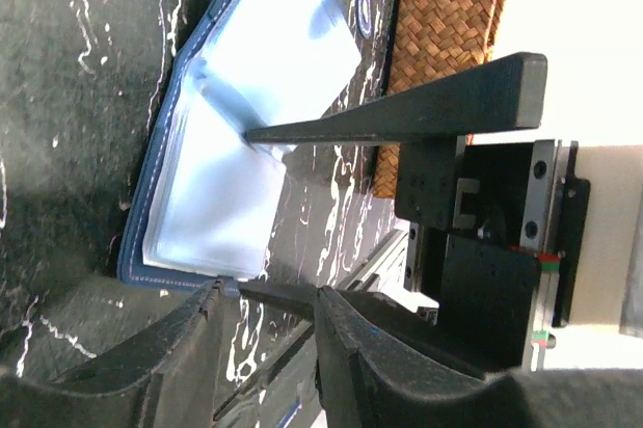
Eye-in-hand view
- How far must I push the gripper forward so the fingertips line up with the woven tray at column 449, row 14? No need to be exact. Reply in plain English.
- Counting only the direction the gripper points, the woven tray at column 449, row 14 is ahead of the jaw tips by 30cm.
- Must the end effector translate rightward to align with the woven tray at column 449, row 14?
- yes
